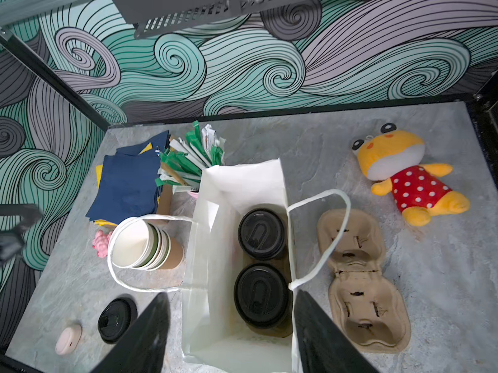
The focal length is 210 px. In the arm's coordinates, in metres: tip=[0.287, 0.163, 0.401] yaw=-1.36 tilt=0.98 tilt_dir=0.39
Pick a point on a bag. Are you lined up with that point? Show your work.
Bag: at (219, 342)
Where the gripper would land if lowered vertically: (274, 303)
Error right in the image ≈ -0.075 m
Error up in the image ≈ -0.042 m
Image right, in the arm's axes = (cos(yaw), sin(yaw)) = (cos(-1.36), sin(-1.36)) = (0.209, -0.978)
Image up, in the arm's axes = (-sin(yaw), cos(yaw)) = (0.978, 0.209)
Move = error right × image right + error up × image up = -0.075 × (0.209, -0.978) + (-0.042) × (0.978, 0.209) = (-0.057, 0.065) m
Target = tip + move = (0.287, 0.163) + (-0.057, 0.065) = (0.230, 0.228) m
Distance to move = √((-0.057)² + 0.065²) = 0.086 m
Lined up (within 0.02 m)? 0.086 ≥ 0.02, so no
